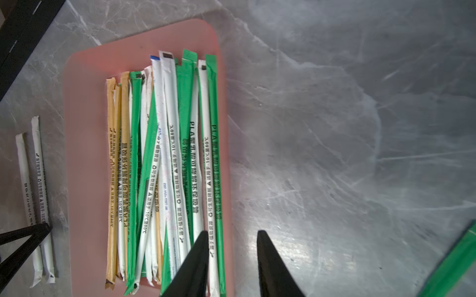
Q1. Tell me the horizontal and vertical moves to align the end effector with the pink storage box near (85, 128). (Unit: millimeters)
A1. Left: 183 millimetres; up: 15 millimetres

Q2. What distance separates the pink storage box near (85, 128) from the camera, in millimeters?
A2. 204 millimetres

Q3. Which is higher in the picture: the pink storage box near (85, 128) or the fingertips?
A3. The pink storage box near (85, 128)

